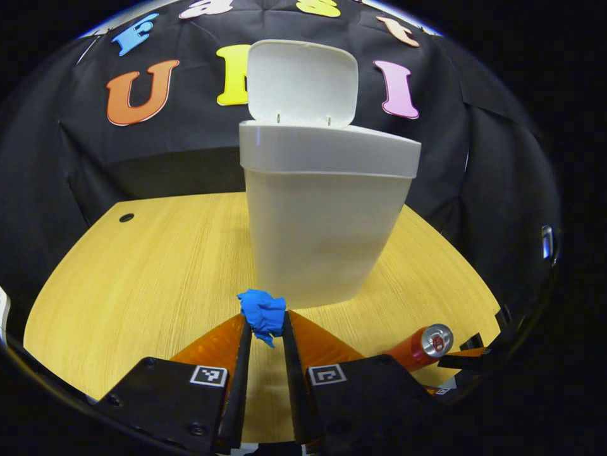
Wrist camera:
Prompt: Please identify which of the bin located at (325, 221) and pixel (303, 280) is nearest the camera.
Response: The bin located at (325, 221)

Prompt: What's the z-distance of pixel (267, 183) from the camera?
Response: Approx. 156 millimetres

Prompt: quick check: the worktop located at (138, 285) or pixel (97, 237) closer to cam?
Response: The worktop located at (138, 285)

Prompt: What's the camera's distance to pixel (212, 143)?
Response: Approx. 533 millimetres

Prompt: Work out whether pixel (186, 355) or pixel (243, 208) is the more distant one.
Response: Pixel (243, 208)

